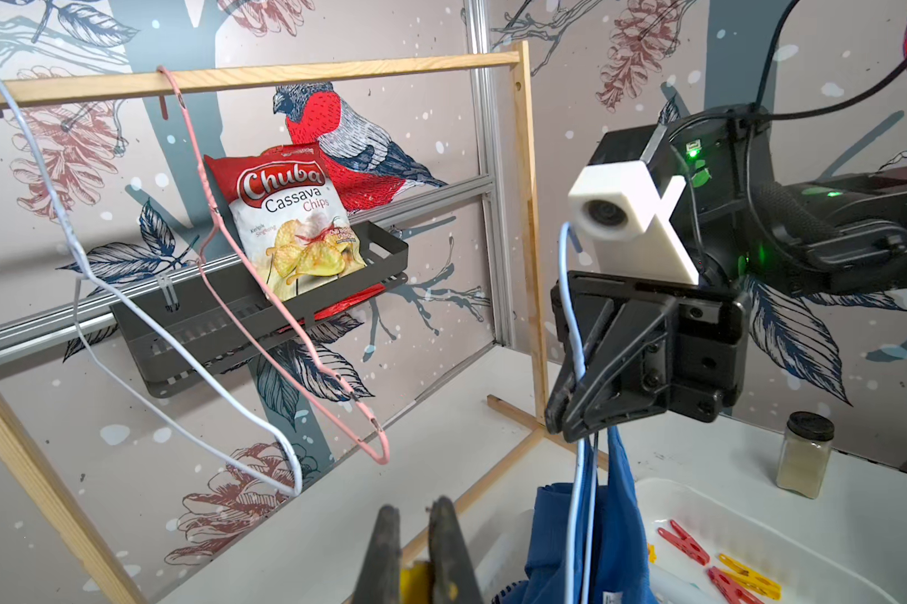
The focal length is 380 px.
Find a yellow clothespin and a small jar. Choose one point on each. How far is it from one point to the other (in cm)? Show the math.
Yellow clothespin: pixel (743, 575), depth ≈ 44.8 cm
Small jar: pixel (809, 429), depth ≈ 49.5 cm
Difference across the image ≈ 19.8 cm
Depth difference = 49.5 − 44.8 = 4.7 cm
Distance = √(difference across the image² + depth difference²) = √(19.8² + 4.7²) = 20.4 cm
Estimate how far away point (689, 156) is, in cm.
23.2
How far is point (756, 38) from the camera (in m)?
0.535
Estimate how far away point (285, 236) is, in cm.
55.1
